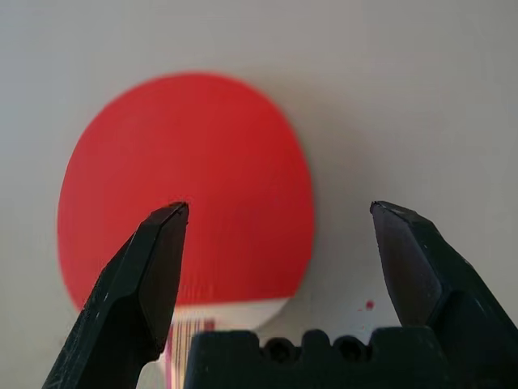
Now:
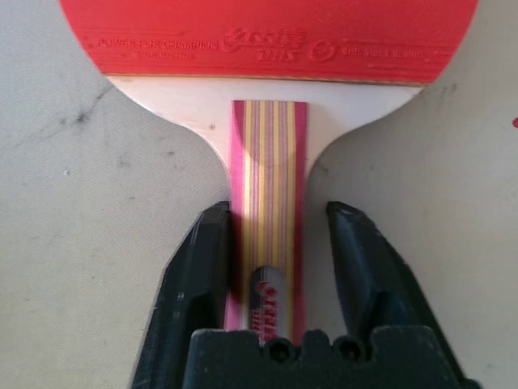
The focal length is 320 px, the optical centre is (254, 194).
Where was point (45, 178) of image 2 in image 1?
[24, 365]
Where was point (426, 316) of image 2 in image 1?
on the gripper
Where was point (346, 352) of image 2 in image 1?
on the gripper
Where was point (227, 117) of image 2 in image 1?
hidden
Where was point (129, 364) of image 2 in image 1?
out of view
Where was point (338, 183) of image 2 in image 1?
hidden
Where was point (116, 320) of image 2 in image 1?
out of view
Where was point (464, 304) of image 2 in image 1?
out of view
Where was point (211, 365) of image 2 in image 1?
on the gripper
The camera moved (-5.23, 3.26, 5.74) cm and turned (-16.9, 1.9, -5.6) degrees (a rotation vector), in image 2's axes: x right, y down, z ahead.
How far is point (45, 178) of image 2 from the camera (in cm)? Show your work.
Same point in image 1: (24, 365)
Lens distortion: small
Corrected for the turn = (24, 365) rotated by (16.9, -1.9, 5.6) degrees = (20, 239)
Disparity in y = 239 - 178 = 61 px
Pixels from centre = 239 - 194 = 45 px
Depth = (focal length × move down - pixels from centre × move ahead) / disparity = (320 × 3.26 - 45 × 5.74) / 61 = (1043.2 - 258.3) / 61 = 784.9 / 61 = 12.9 cm
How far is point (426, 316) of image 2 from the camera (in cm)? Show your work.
Same point in image 1: it moves with the camera, so can't triangulate
Depth ≈ 6.8 cm
